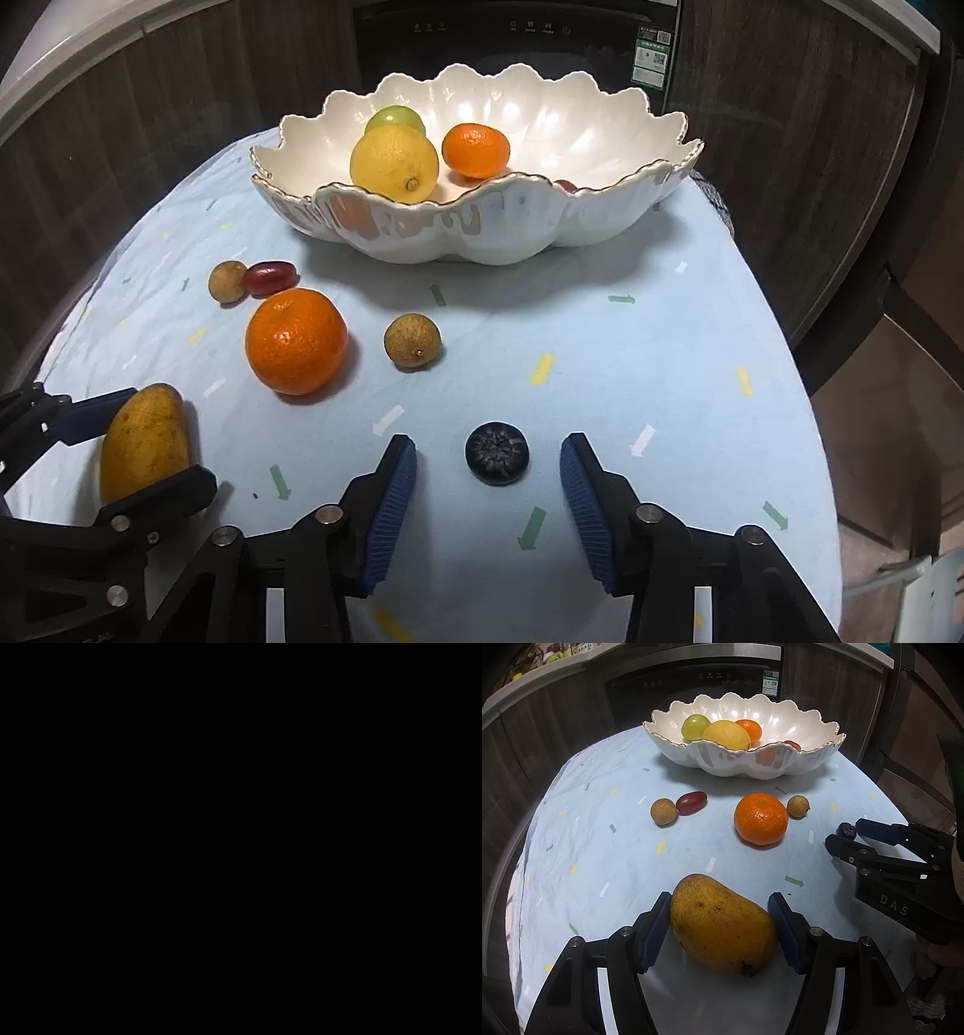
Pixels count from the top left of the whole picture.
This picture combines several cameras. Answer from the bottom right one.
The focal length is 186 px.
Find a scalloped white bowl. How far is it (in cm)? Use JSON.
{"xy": [813, 761], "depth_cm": 15.7}
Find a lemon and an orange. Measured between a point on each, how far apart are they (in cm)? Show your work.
Lemon: pixel (726, 735), depth ≈ 18.7 cm
Orange: pixel (761, 819), depth ≈ 13.5 cm
Difference across the image ≈ 11.2 cm
Depth difference = 18.7 - 13.5 = 5.2 cm
Total distance = √(difference across the image² + depth difference²) = √(11.2² + 5.2²) = 12.3 cm
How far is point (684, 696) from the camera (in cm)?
42.7
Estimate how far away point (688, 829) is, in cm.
17.0
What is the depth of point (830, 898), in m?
0.126
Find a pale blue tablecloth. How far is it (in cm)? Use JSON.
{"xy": [587, 854], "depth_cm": 15.4}
